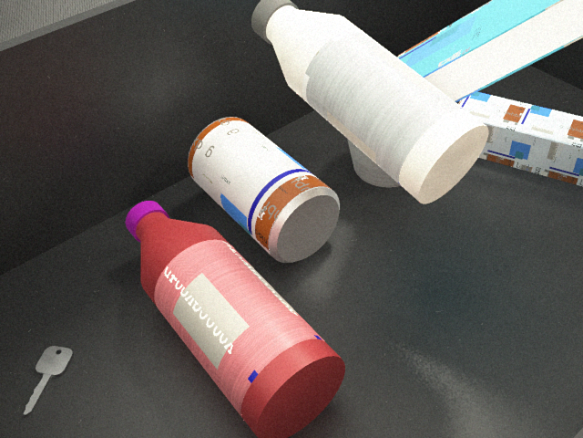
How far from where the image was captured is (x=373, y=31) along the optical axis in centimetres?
59.5

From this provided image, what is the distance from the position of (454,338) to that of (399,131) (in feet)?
0.54

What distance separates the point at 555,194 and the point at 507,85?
0.16 metres

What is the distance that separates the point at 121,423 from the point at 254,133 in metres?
0.23

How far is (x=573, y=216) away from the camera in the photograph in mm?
480

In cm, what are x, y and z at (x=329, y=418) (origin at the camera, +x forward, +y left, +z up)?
(38.0, -2.4, -12.4)

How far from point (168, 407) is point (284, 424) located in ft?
0.27

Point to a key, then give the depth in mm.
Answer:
[48, 370], 417 mm

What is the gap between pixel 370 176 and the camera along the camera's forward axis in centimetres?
51.6

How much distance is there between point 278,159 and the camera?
0.46 meters

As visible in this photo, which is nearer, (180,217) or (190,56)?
(190,56)

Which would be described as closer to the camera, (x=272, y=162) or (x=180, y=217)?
(x=272, y=162)

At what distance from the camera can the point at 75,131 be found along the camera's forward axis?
457mm

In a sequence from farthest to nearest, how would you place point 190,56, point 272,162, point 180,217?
point 180,217 > point 190,56 > point 272,162

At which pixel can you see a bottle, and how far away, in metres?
(235, 324), 0.357 metres

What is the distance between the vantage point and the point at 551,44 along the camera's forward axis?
0.34 metres

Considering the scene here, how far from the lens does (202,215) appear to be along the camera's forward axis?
1.687ft

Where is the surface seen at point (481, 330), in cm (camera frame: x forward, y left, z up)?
(41.4, -12.9, -7.6)

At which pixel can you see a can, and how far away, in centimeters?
(263, 189), 43.9 centimeters

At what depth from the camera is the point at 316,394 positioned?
1.188 ft
